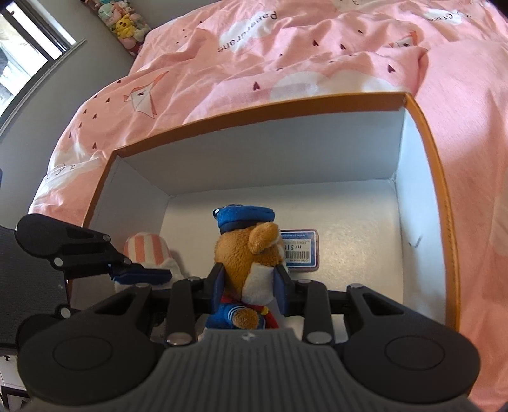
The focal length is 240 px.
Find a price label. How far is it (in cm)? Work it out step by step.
Location: (300, 250)
Opposite edges: (299, 229), (301, 272)
Size in pixels = sqrt((301 - 299)^2 + (272 - 229)^2) = 43 px
Physical size: about 4.0 cm
Distance from the camera = focal length * physical size / size in pixels = 240 * 4.0 / 43 = 22.3 cm
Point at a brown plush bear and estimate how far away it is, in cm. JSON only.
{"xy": [254, 253], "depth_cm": 13.5}
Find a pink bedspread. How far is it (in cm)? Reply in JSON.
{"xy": [285, 57], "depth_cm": 34.7}
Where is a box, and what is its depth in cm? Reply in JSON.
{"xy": [441, 196], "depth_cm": 9.6}
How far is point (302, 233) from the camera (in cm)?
22.0
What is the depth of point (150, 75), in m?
0.43
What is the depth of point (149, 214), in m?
0.29
